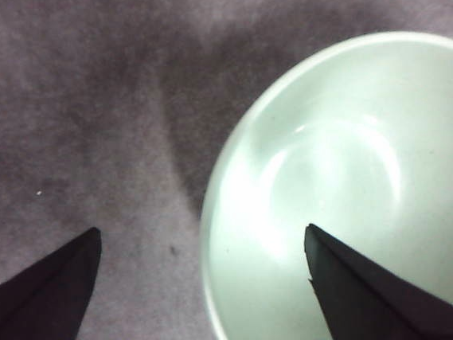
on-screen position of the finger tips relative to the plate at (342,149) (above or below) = Below.
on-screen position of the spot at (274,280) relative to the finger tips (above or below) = Below.
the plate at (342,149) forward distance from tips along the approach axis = 49 mm.
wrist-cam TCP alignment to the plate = Right 62 mm, up 13 mm.
